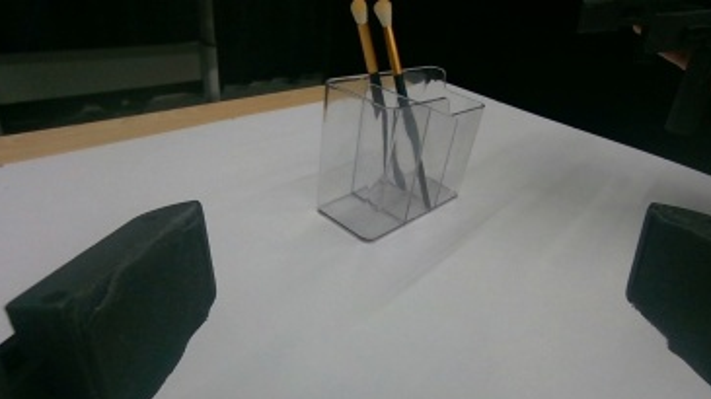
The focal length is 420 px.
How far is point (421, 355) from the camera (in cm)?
23.5
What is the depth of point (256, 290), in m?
0.26
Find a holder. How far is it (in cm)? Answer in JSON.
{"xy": [398, 154], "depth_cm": 28.2}
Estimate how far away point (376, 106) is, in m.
0.26
